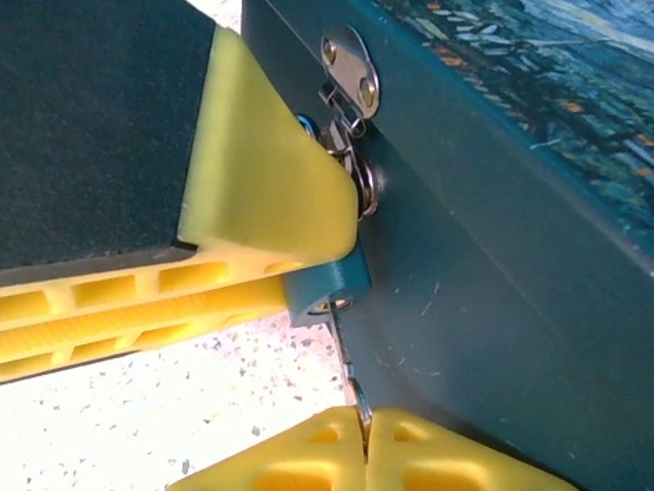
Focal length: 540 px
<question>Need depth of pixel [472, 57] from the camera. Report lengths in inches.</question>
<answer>3.1 in.</answer>
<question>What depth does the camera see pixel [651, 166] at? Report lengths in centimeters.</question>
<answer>6.1 cm.</answer>
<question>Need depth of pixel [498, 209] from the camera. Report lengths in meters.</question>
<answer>0.067 m.</answer>
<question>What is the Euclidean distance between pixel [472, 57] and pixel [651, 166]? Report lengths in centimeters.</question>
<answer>3.0 cm.</answer>
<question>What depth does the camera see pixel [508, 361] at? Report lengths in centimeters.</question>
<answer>7.6 cm.</answer>
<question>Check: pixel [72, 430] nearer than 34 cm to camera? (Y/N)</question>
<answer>Y.</answer>
